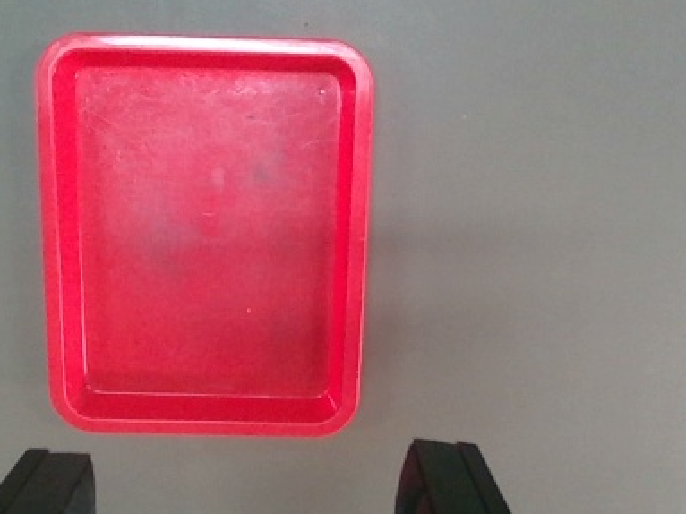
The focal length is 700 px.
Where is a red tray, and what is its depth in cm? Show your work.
Location: (206, 163)
Edge pixels: (196, 433), (206, 39)
Apparent size = √((206 - 196)² + (433 - 39)²) = 394 px
Actual size ≈ 33.0 cm
Depth = focal length × actual size / apparent size = 700 × 33.0 / 394 = 58.6 cm
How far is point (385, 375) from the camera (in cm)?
62.2
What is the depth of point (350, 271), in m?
0.576
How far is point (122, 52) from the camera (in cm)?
54.8
